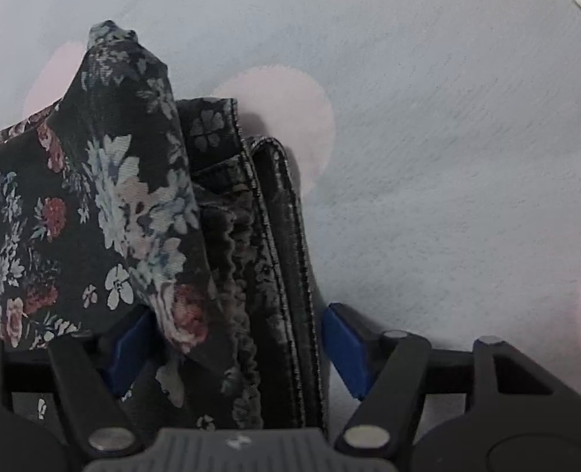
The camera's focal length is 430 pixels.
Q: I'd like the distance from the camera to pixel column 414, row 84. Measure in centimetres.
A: Depth: 16 cm.
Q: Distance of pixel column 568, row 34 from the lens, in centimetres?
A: Depth: 14 cm.
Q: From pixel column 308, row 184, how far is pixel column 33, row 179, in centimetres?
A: 14 cm or so.
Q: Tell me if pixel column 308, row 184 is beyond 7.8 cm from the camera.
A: Yes.
